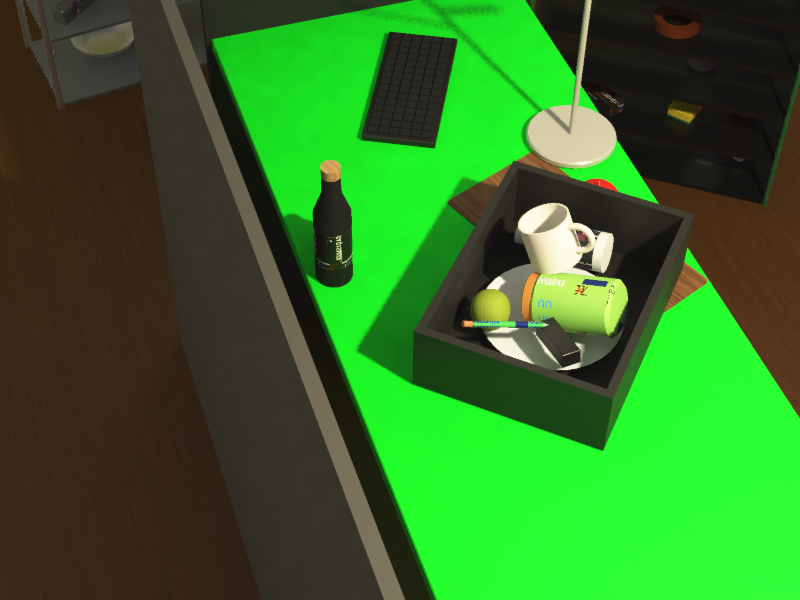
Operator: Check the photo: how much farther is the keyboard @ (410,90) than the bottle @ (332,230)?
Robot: 40 centimeters behind.
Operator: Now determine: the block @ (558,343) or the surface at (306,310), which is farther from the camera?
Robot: Farther: the surface at (306,310)
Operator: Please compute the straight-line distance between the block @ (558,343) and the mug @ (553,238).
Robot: They're about 16 centimeters apart.
